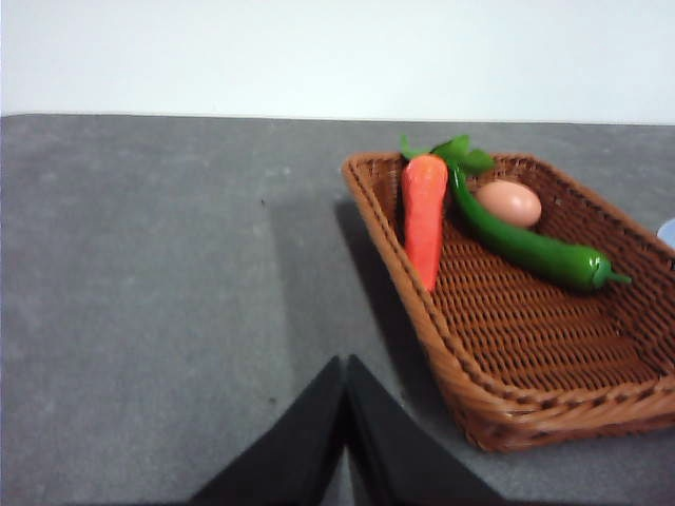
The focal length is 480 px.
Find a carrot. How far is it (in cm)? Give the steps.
Position in the image: (425, 174)
Edges: (405, 220), (441, 223)
Apparent span = sqrt((441 - 405)**2 + (223 - 220)**2) = 36 px
True span ~ 2.7 cm
Distance from the camera = focal length * true span / apparent span = 480 * 2.7 / 36 = 36.0 cm
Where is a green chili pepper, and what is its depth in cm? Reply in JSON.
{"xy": [575, 266], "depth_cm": 33.6}
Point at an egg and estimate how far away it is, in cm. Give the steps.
Position in the image: (509, 200)
Edges: (481, 187), (539, 216)
Apparent span = sqrt((539 - 481)**2 + (216 - 187)**2) = 65 px
True span ~ 5.5 cm
Distance from the camera = focal length * true span / apparent span = 480 * 5.5 / 65 = 40.6 cm
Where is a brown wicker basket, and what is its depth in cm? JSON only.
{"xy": [538, 363], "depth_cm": 29.3}
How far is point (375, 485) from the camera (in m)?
0.08
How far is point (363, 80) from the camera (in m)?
0.70
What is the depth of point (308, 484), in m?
0.07
